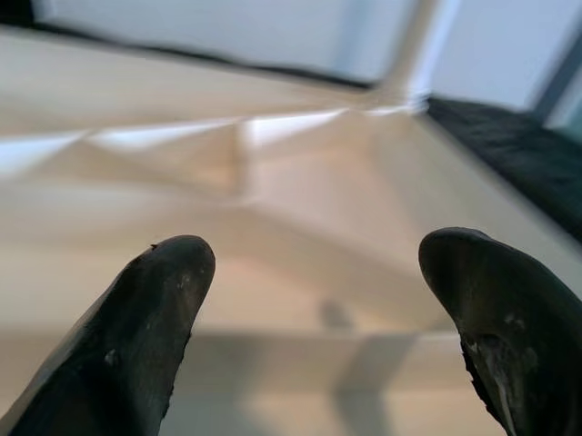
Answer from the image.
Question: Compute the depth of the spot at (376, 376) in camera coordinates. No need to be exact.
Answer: 124 mm.

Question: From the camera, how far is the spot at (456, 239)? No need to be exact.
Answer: 88 mm.

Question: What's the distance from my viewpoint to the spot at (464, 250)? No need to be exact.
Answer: 83 mm.

